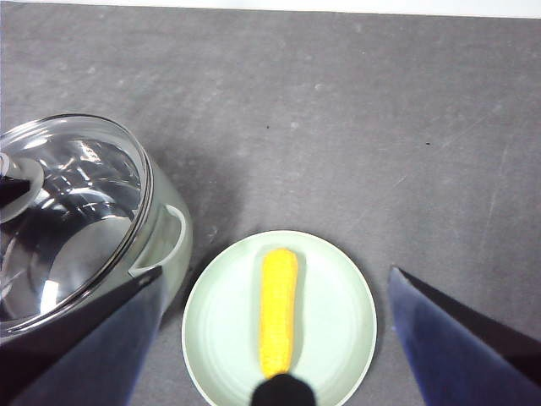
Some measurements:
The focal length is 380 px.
> Looking through the wrist camera, do I go up or down to face the corn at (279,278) head-on?
Down
> Looking through the wrist camera, do I go up or down to face the plate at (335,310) head-on?
Down
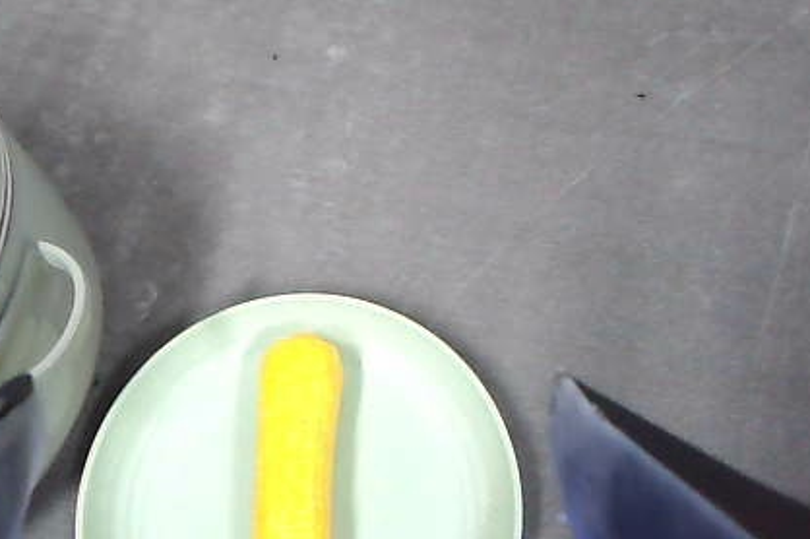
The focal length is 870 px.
> Looking through the wrist camera, do I go up or down to face the plate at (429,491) head-on?
Down
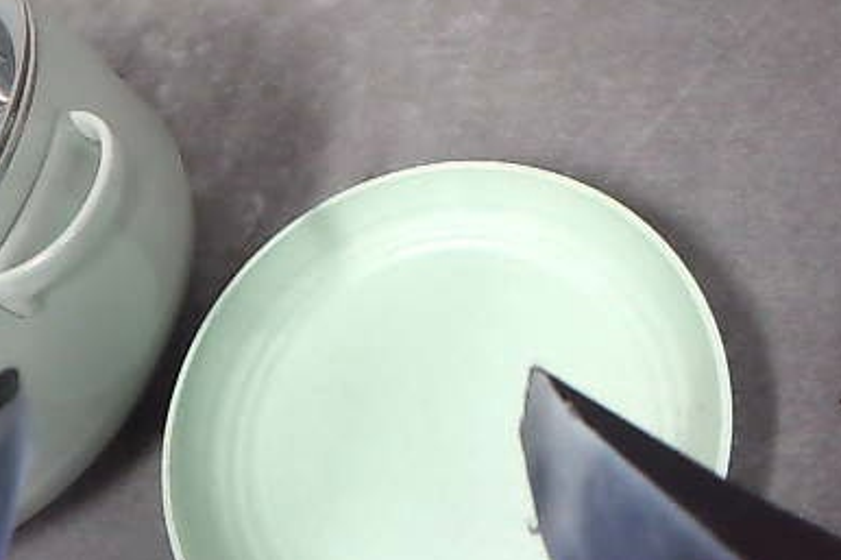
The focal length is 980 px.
> Looking through the wrist camera, do I go up or down to face the plate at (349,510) head-on?
Down
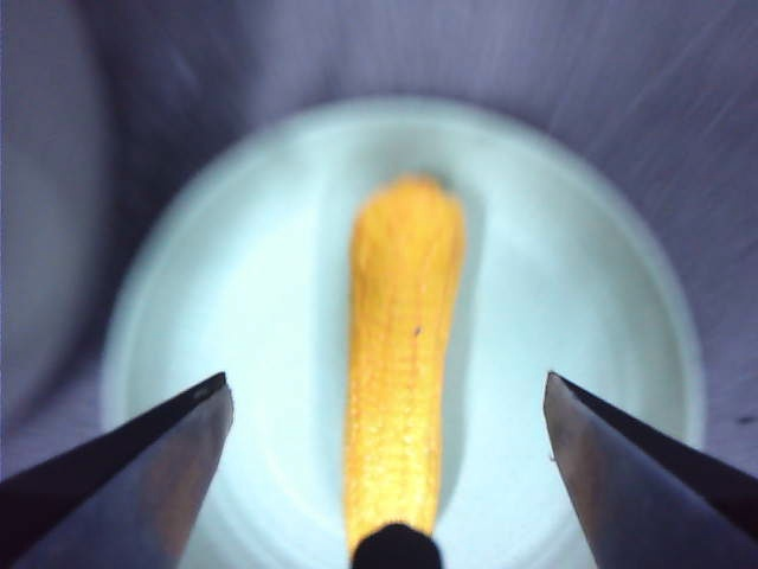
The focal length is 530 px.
> Looking through the wrist camera, do I go up or down to face the short glossy yellow-orange corn cob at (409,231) head-on?
Up
